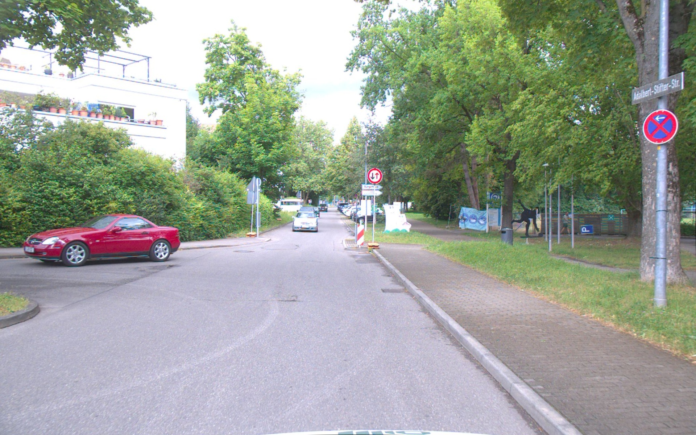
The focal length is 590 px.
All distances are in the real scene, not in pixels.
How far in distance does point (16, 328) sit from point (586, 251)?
2416 cm

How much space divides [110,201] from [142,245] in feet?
17.7

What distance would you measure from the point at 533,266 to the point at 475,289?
113 inches

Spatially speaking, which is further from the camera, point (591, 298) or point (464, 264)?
point (464, 264)

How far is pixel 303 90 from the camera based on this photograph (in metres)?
51.3

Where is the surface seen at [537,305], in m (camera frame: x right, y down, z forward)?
(2.76, 1.31, 8.80)

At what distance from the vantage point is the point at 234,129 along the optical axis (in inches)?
1746

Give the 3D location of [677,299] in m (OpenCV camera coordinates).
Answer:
(4.38, 1.10, 7.92)

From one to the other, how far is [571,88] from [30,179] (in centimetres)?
2053

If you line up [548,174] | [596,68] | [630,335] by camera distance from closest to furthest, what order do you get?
[630,335]
[596,68]
[548,174]

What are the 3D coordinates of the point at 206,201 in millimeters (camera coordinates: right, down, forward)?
(-6666, -560, 26581)

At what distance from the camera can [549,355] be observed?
19.4 feet

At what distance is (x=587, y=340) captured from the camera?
6.46 meters

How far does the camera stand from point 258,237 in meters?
29.0

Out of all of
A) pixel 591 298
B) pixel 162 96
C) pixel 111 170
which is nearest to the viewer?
pixel 591 298

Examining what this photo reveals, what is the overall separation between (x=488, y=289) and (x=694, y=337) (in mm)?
4764

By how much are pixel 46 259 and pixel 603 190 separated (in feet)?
62.3

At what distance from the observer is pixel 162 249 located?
16578 mm

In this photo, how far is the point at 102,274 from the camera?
13464 mm

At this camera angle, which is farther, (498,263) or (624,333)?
(498,263)

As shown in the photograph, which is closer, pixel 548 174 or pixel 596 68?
pixel 596 68

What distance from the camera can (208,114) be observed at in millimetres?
48625

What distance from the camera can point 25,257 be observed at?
16469 mm
